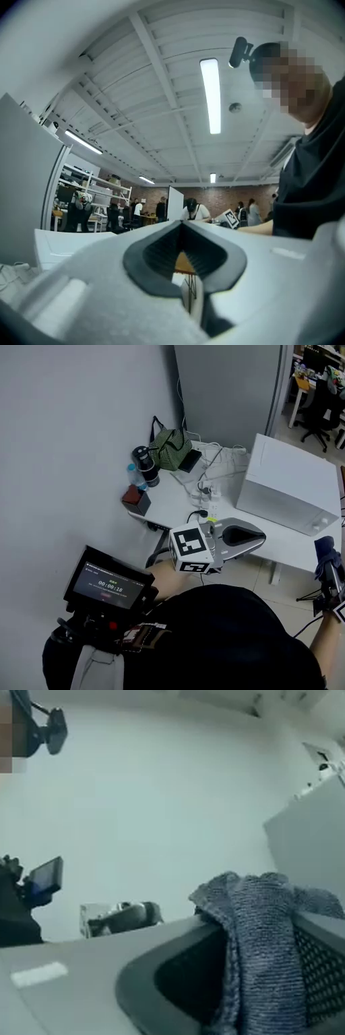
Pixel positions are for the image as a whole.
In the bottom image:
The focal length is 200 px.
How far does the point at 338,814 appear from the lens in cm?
57.2

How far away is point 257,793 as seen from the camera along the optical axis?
1.189 m

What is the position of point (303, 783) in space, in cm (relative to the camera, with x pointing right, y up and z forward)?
(94.5, 57.7, 120.3)

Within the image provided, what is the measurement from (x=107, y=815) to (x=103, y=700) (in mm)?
852

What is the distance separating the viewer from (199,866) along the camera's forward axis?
0.985m

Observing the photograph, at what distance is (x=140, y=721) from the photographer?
3.831 feet

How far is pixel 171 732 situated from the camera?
3.928 ft

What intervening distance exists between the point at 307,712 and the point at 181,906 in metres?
2.216

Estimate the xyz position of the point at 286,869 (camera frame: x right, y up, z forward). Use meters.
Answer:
(0.533, -0.053, 0.883)

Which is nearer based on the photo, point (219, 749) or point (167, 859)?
point (167, 859)

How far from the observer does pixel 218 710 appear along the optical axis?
1.378 metres

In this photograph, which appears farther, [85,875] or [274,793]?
[274,793]

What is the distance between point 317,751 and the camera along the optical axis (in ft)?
3.925

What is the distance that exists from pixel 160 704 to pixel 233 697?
0.781 meters

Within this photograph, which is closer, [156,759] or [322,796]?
[322,796]

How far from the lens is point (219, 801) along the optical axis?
1.112 metres

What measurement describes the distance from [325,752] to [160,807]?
1.520 meters
